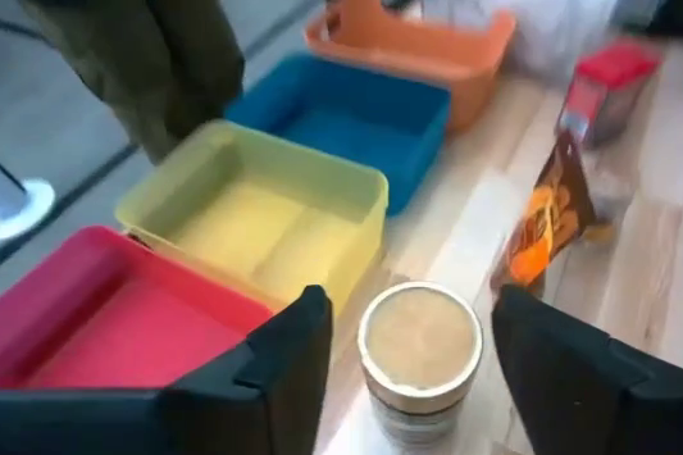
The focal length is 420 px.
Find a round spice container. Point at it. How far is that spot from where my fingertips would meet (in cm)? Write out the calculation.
Where the fingertips would meet: pixel (411, 306), depth ~ 11.0 cm
Round spice container: pixel (418, 332), depth ~ 20.8 cm
Forward = object depth - fingertip depth = 20.8 - 11.0 = 9.8 cm
Right of the fingertips ~ 1.3 cm
Down from the fingertips ~ 3.0 cm
Straight-line distance = sqrt(forward**2 + right**2 + down**2) = sqrt(9.8**2 + 1.3**2 + 3.0**2) = 10.3 cm
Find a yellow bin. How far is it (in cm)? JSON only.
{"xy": [259, 209], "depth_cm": 41.2}
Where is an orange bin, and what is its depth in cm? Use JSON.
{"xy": [418, 50], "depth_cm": 53.1}
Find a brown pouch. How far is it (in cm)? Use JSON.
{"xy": [558, 215], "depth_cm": 25.6}
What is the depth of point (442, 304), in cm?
21.5
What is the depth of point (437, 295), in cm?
21.8
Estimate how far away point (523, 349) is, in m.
0.086
